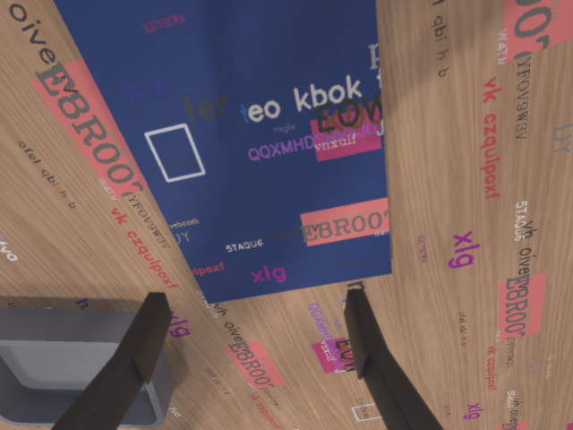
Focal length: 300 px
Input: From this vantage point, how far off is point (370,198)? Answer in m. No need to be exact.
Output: Maybe 0.19m.
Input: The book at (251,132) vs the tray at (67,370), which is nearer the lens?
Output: the book
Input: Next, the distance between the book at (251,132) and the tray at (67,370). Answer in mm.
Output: About 318mm apart.
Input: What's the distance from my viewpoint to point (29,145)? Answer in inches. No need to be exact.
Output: The depth is 7in.
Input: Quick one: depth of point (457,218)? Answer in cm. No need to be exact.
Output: That's 22cm.
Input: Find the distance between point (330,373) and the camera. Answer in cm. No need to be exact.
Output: Roughly 31cm.
